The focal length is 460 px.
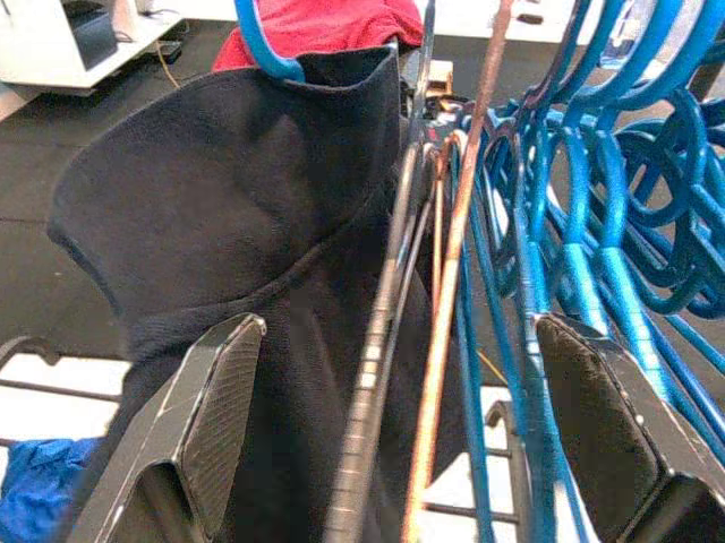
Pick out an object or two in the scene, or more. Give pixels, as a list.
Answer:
- hanger (449, 283)

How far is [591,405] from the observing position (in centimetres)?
8.2

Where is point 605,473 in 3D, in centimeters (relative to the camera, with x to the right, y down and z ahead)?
(4.0, 3.5, 7.7)

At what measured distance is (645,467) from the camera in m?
0.067

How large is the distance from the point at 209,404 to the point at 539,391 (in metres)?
0.076

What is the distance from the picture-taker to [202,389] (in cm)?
7.6

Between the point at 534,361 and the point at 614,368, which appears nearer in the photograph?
the point at 614,368

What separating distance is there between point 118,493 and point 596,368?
0.079m

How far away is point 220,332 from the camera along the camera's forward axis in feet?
0.304

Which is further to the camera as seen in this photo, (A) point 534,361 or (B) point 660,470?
(A) point 534,361

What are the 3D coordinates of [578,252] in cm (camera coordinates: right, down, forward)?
(6.6, -0.5, 14.2)

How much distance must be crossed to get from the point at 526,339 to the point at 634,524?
5.3cm

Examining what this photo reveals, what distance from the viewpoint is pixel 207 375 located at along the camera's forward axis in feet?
0.261

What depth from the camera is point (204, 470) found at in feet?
0.240

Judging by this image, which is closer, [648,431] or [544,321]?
[648,431]

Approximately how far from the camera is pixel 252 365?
4.01 inches

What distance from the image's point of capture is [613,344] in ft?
0.278

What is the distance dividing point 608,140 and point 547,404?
0.334 feet
